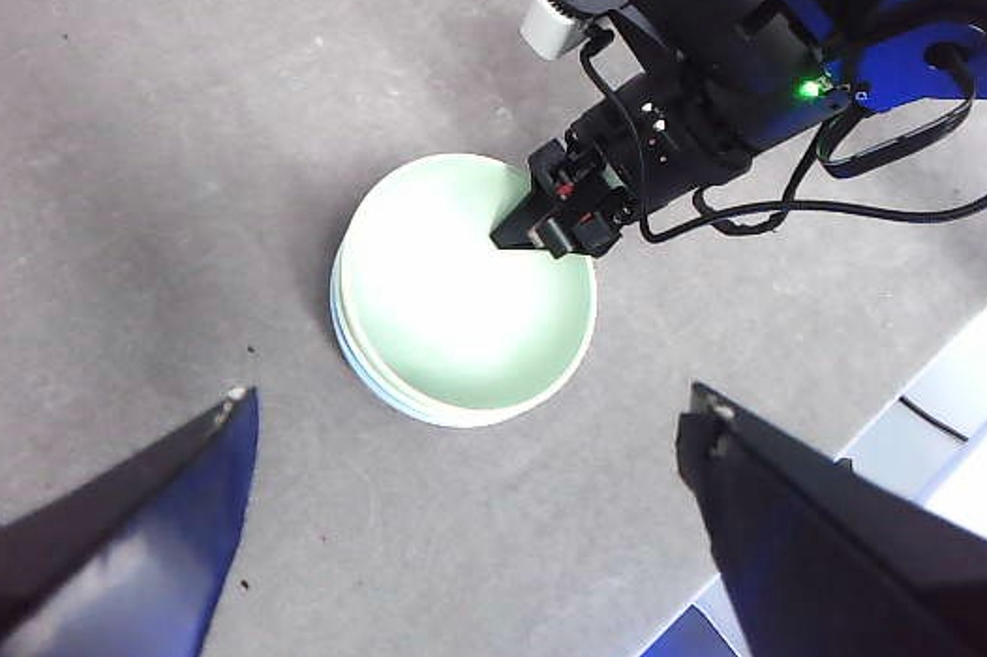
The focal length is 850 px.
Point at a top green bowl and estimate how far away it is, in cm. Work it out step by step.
Location: (462, 288)
Edge pixels: (374, 186), (539, 402)
Size in pixels = √((539 − 374)² + (402 − 186)²) = 272 px
Real size ≈ 14.7 cm
Depth = focal length × real size ÷ size in pixels = 850 × 14.7 ÷ 272 = 45.9 cm
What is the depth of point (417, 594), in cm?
44.1
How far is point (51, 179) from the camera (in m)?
0.506
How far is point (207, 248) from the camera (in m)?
0.504
